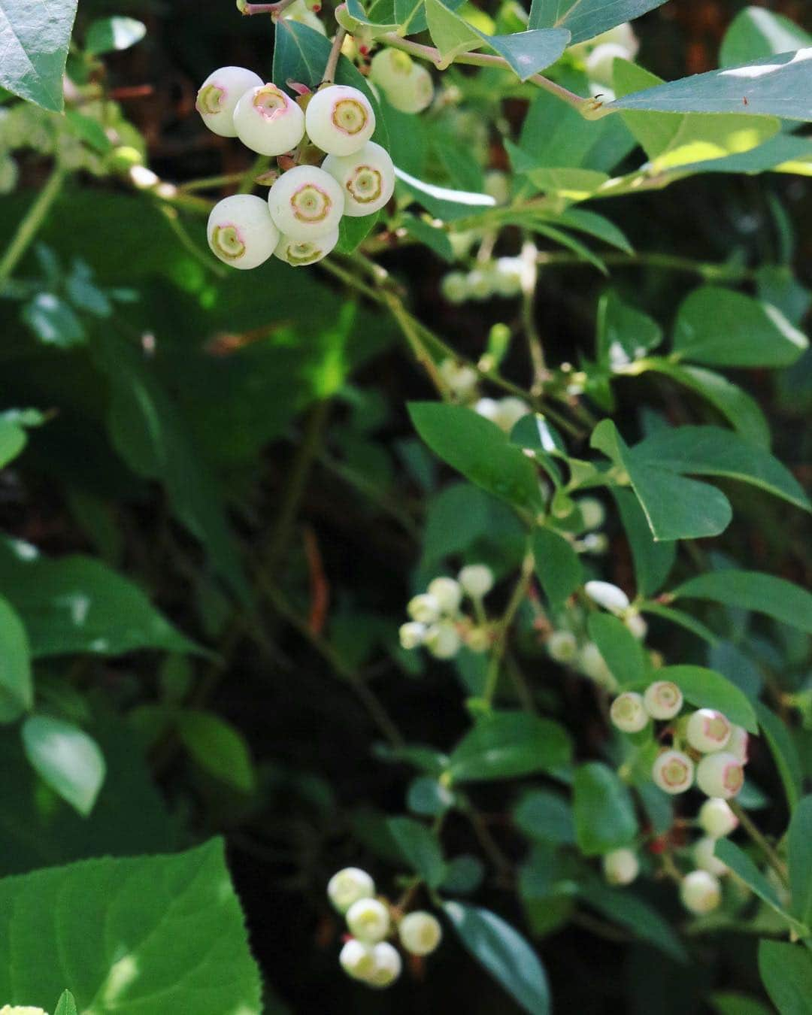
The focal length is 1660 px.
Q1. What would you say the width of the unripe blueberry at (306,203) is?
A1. 1.2 cm

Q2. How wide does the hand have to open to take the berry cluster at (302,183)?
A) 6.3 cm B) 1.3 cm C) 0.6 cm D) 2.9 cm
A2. D

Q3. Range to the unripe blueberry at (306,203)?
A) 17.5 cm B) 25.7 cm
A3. B

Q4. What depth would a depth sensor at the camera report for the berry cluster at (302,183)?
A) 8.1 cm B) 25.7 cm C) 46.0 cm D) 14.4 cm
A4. B

